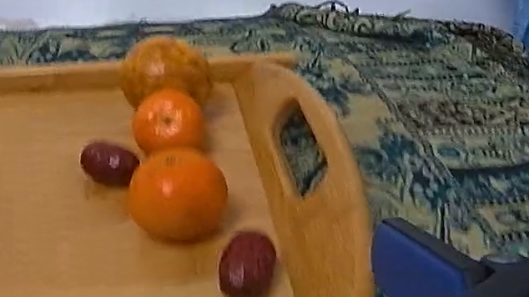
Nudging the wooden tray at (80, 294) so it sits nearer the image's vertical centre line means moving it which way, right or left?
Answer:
Right
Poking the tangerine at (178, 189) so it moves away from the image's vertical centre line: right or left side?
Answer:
Right
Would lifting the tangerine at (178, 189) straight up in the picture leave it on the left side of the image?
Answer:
Yes
